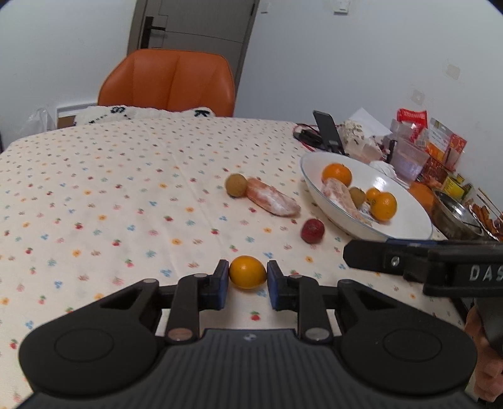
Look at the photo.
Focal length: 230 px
Quick check: width of the red fruit seen at (x=313, y=229)?
Answer:
2.3 cm
What's the distance to the red fruit seen at (x=313, y=229) from the camera position?
Answer:
22.0 cm
